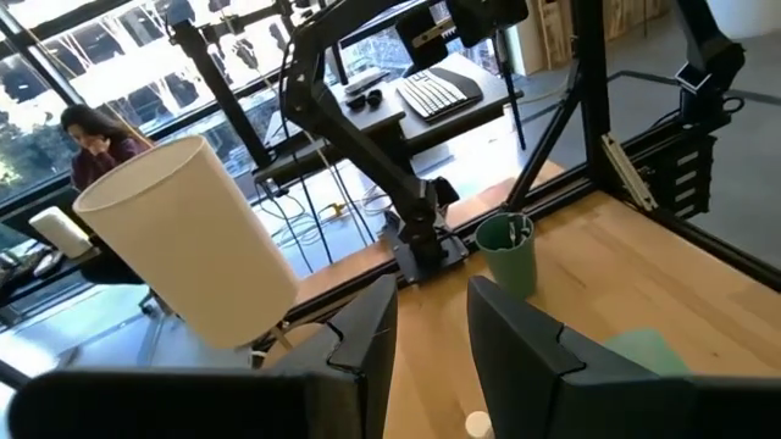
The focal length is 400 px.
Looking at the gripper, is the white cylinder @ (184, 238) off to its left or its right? left
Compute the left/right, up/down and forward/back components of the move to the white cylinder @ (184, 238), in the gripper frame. 24.2 centimeters left, 10.8 centimeters down and 30.5 centimeters forward
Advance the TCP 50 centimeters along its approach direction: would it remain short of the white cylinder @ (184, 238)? no
